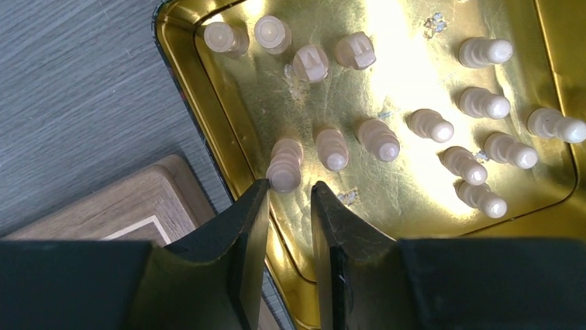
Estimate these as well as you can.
(1) Compute the norm of the vector from the tiny round-headed pawn located at [483, 104] to the golden tray located at [551, 8]. Give it in m. Round it. Just the number.
Solution: 0.06
